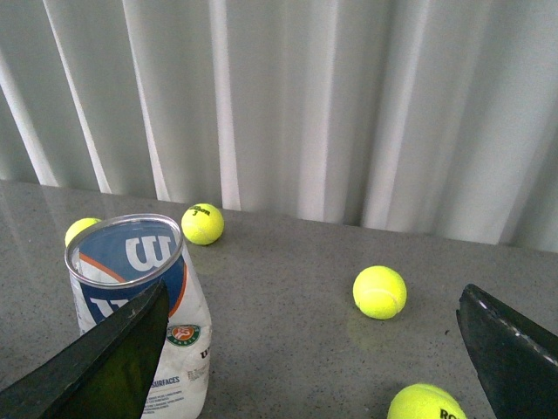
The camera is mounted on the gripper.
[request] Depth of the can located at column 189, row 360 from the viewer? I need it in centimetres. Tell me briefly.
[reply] The depth is 25.8 cm.
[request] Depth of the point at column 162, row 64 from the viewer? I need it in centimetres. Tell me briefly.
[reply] The depth is 56.5 cm.
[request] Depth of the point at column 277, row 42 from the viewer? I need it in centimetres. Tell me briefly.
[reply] The depth is 53.1 cm.
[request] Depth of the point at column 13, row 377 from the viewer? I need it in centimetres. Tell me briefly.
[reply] The depth is 37.8 cm.
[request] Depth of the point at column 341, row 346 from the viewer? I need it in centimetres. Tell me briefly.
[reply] The depth is 42.1 cm.
